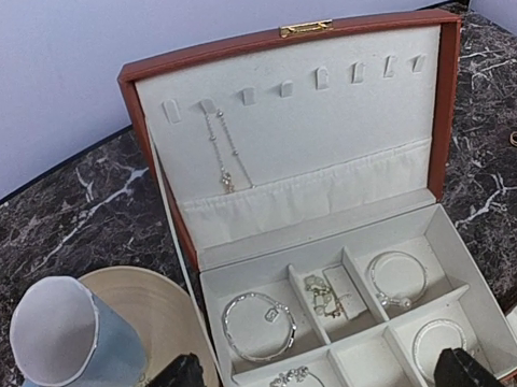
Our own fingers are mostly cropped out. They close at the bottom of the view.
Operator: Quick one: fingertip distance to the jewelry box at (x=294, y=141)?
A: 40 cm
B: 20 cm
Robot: B
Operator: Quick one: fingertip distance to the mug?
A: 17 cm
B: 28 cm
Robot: B
